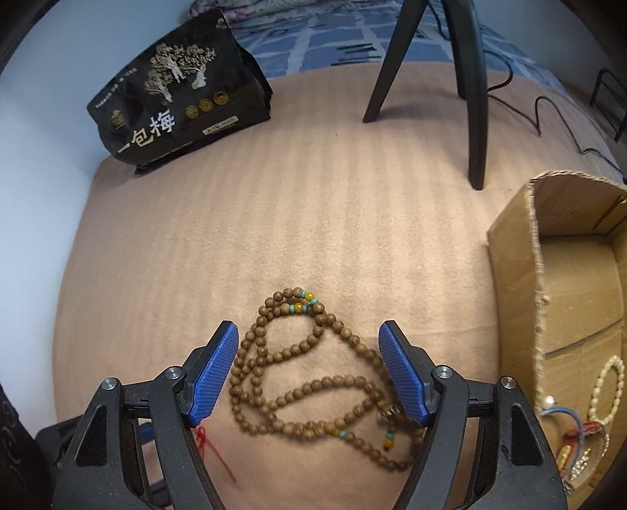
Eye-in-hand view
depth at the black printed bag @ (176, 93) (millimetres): 194
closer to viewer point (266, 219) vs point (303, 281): point (303, 281)
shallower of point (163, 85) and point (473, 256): point (473, 256)
